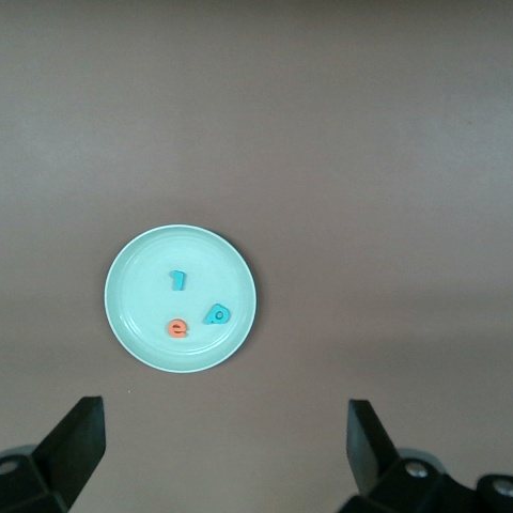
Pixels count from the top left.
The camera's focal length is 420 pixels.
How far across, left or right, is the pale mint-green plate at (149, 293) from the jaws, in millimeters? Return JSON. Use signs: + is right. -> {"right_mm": -131}
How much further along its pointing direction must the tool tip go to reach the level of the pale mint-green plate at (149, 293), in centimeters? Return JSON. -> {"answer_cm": 39.6}
